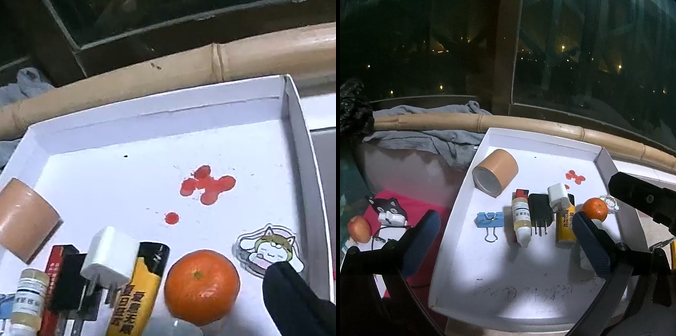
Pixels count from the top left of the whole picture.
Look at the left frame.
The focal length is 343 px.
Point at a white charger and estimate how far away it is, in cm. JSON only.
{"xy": [107, 260], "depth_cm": 19.4}
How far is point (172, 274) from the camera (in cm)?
17.8
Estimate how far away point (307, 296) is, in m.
0.08
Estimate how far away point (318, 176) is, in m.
0.17
